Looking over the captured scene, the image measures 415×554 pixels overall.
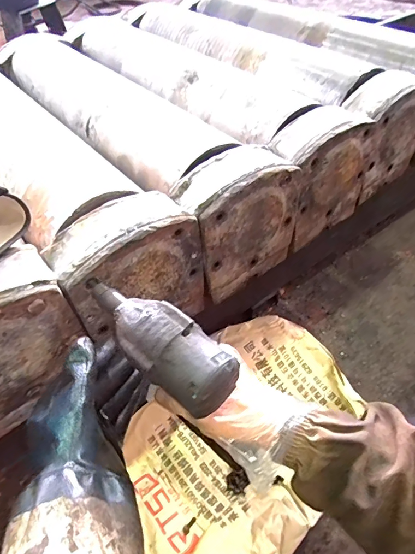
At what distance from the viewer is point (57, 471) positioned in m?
0.307

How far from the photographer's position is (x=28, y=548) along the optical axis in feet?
0.853

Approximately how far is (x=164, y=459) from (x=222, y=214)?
56.1cm

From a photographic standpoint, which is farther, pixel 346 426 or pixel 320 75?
pixel 320 75

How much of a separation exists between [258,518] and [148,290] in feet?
1.686

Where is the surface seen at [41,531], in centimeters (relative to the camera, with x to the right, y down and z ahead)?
(-11.2, 17.1, 26.7)

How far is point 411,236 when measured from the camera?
1266 millimetres

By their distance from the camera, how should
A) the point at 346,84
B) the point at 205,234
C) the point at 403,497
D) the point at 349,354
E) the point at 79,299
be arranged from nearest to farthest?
the point at 403,497, the point at 79,299, the point at 205,234, the point at 346,84, the point at 349,354

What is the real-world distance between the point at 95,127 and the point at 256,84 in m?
0.287

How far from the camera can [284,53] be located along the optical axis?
2.378 feet

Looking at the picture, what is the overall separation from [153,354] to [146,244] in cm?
13.5

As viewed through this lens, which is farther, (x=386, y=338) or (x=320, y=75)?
(x=386, y=338)

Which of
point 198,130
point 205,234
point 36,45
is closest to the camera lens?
point 205,234

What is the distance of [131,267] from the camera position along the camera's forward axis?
415mm

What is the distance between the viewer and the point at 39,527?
27.0cm

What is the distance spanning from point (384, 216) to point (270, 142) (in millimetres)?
886

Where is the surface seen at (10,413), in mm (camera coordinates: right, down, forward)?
(-223, 155, 448)

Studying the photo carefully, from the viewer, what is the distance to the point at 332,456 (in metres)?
0.329

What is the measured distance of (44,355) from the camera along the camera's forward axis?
0.411 metres

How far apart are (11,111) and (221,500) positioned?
79.3 centimetres

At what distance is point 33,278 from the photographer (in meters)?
0.378

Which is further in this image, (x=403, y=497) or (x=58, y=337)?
(x=58, y=337)

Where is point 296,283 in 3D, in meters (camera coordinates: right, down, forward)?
(0.274, 0.019, 1.225)
